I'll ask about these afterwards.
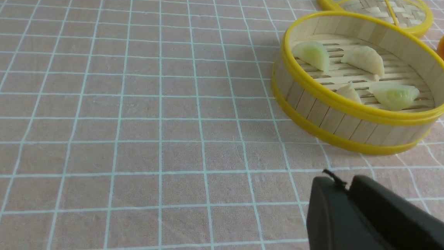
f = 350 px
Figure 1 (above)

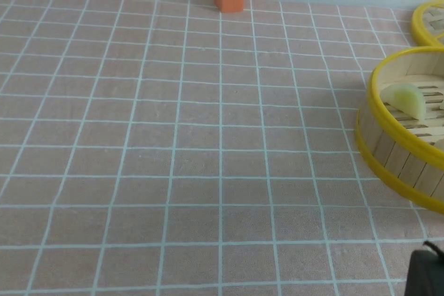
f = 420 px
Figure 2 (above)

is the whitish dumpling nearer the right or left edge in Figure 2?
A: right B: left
A: right
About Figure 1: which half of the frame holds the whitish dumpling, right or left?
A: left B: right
B: right
